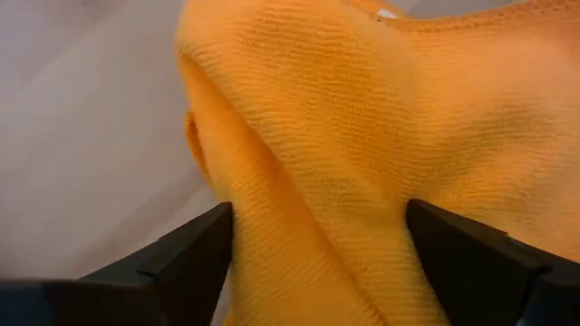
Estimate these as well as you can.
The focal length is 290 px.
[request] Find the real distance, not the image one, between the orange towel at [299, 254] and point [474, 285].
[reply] The real-world distance between the orange towel at [299, 254] and point [474, 285] is approximately 5.5 cm.
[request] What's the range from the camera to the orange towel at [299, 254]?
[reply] From where the picture was taken, the orange towel at [299, 254] is about 10.7 cm away.
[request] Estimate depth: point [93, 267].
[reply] From where the picture was taken, point [93, 267] is about 11.9 cm away.
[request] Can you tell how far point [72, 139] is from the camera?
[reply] The estimated depth of point [72, 139] from the camera is 12.8 cm.
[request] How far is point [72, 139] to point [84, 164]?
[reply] Point [72, 139] and point [84, 164] are 1.3 cm apart.
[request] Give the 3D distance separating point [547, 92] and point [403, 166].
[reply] The 3D distance between point [547, 92] and point [403, 166] comes to 6.6 cm.
